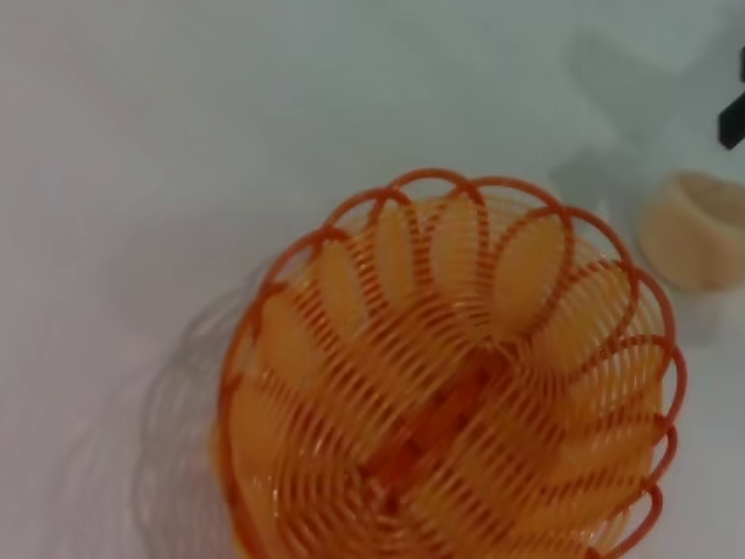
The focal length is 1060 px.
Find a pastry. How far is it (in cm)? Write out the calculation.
Position in the image: (707, 230)
Edges: (689, 295), (722, 178)
Size in pixels = sqrt((722 - 689)**2 + (295 - 178)**2) = 122 px
Real size ~ 5.3 cm
Distance = focal length * real size / size in pixels = 1060 * 5.3 / 122 = 46.0 cm
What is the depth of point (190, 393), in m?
0.33
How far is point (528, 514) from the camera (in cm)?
34.0
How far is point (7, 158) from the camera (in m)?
0.36
